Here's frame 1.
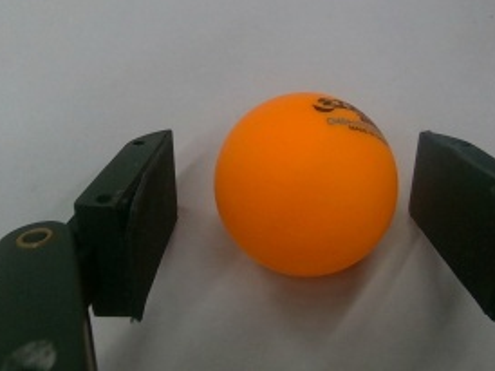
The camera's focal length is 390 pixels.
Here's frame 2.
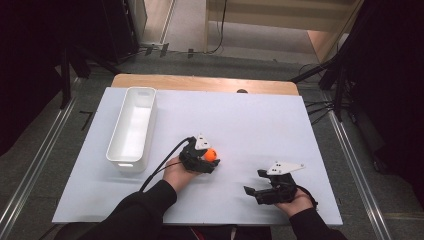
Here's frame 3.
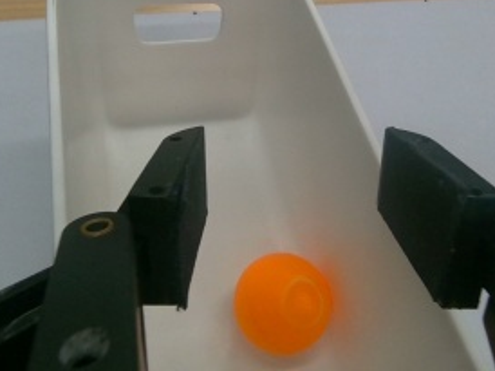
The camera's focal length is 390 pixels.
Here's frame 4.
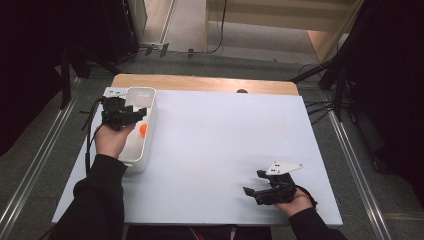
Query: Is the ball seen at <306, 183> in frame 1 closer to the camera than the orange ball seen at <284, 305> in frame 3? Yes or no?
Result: Yes
